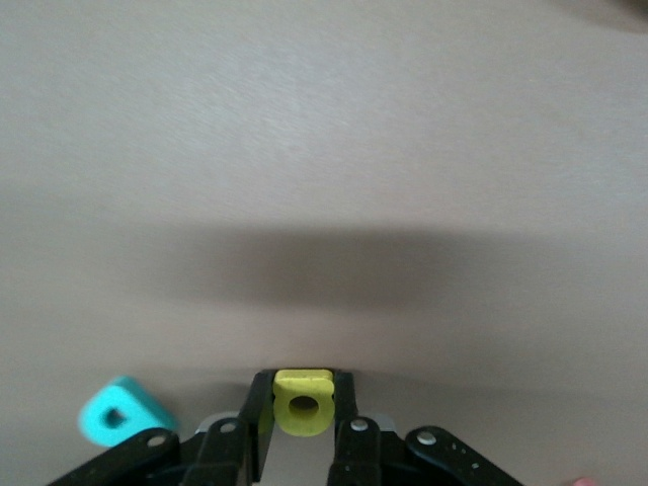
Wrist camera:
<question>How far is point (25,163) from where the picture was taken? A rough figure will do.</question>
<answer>0.15 m</answer>
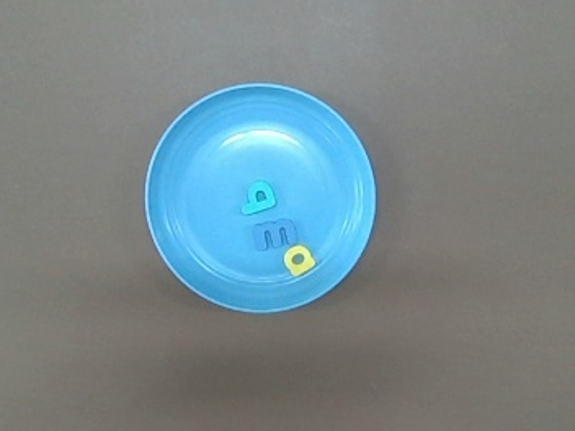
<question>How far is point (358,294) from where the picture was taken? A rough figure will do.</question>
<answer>0.58 m</answer>
